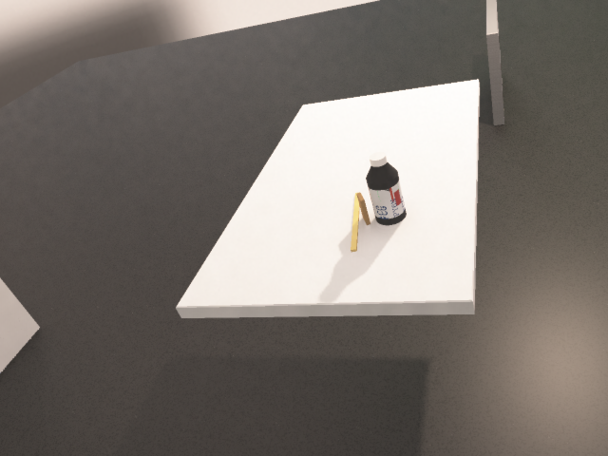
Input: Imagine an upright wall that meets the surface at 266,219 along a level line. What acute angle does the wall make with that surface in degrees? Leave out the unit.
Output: 90
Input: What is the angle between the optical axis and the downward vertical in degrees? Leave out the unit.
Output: 57
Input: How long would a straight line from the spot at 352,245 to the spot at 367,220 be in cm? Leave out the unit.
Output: 7
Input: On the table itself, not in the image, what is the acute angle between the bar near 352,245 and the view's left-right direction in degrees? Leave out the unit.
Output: 83
